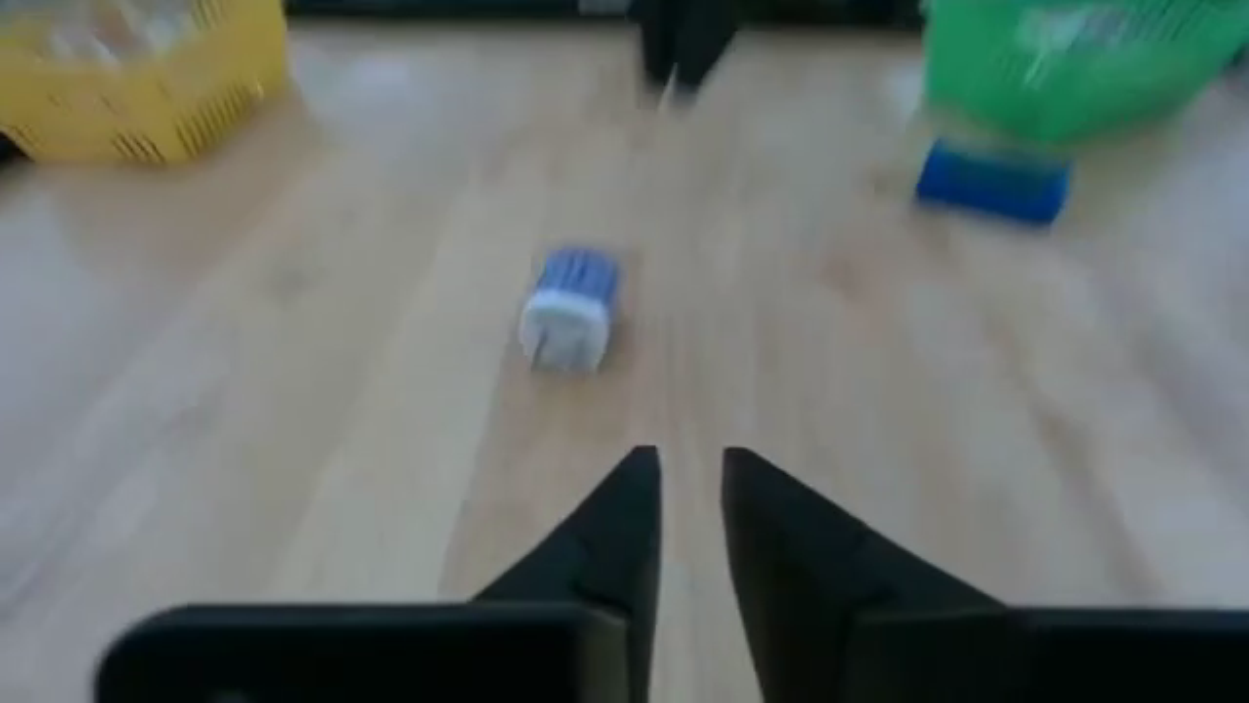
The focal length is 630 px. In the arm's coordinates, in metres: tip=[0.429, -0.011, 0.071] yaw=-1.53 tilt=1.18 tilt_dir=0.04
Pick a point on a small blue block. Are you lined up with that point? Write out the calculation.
Small blue block: at (1007, 186)
Going straight down, the gripper lands at: (670, 651)
Offset right in the picture: about 0.163 m
Offset up in the picture: about 0.200 m
Picture right, in the arm's axes = (cos(yaw), sin(yaw)) = (cos(-1.53), sin(-1.53)) = (0.041, -0.999)
Picture up, in the arm's axes = (-sin(yaw), cos(yaw)) = (0.999, 0.041)
Move = offset right * picture right + offset up * picture up = 0.163 * (0.041, -0.999) + 0.200 * (0.999, 0.041) = (0.206, -0.155) m
Goal = tip + move = (0.429, -0.011) + (0.206, -0.155) = (0.635, -0.166) m
Length of the move = sqrt(0.206^2 + (-0.155)^2) = 0.258 m
Lined up (within 0.02 m)? 0.258 >= 0.02, so no
